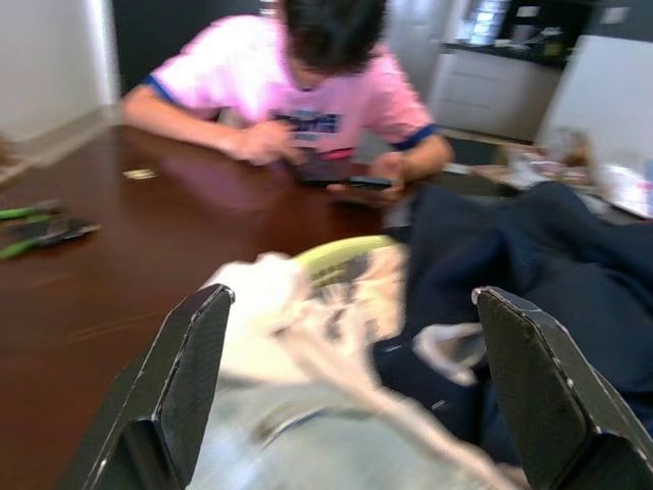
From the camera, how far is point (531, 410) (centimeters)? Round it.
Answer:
About 8 centimeters.
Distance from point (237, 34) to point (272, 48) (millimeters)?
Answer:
Close to 74 millimeters.
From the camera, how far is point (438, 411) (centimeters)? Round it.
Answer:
The camera is 21 centimeters from point (438, 411).
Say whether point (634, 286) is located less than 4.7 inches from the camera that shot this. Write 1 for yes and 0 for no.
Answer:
0
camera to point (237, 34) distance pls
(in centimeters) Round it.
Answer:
About 79 centimeters from the camera.
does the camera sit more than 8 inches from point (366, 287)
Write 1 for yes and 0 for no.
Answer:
1
